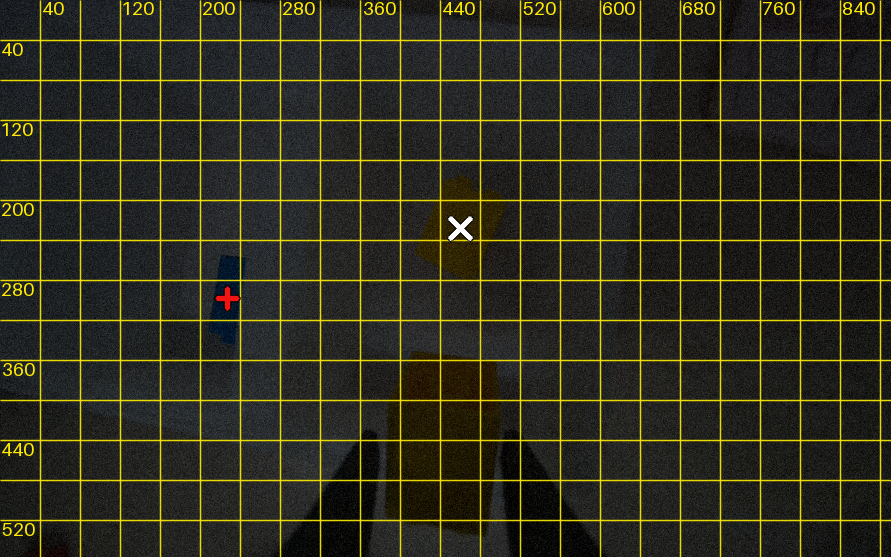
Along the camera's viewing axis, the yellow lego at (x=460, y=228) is 15 cm out.
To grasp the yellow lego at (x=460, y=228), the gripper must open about 3 cm.
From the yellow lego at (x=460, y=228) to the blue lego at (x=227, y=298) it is 13 cm.
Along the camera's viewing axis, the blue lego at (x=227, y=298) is 17 cm out.
